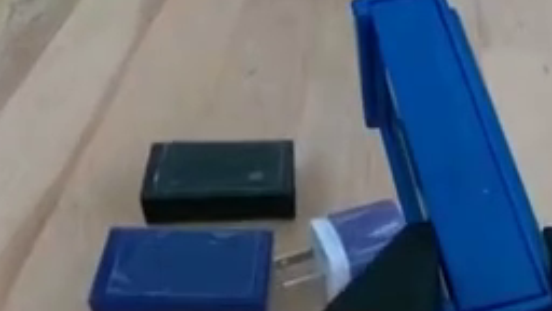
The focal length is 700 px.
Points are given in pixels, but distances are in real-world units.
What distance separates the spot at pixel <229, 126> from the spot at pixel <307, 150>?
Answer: 4.1 centimeters.
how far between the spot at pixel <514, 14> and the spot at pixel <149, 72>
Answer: 21.8 centimeters.
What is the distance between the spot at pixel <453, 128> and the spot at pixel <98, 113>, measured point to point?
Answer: 28.2 centimeters.
